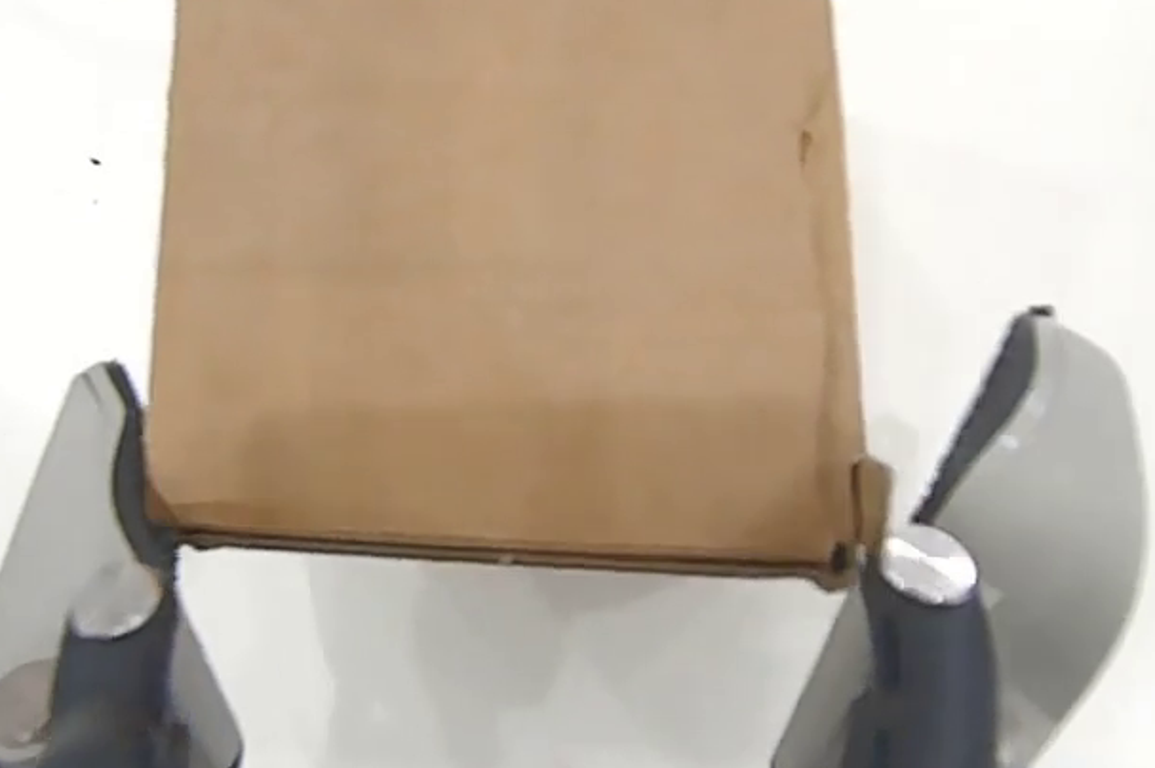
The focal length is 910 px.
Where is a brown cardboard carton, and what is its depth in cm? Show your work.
Position in the image: (512, 259)
Edge pixels: (160, 261), (847, 212)
Apparent size = √((847 − 160)² + (261 − 212)²) = 689 px
True size ≈ 8.1 cm
Depth = focal length × true size / apparent size = 910 × 8.1 / 689 = 10.7 cm
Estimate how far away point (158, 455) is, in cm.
10.6
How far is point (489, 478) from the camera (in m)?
0.101
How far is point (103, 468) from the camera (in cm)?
10.3
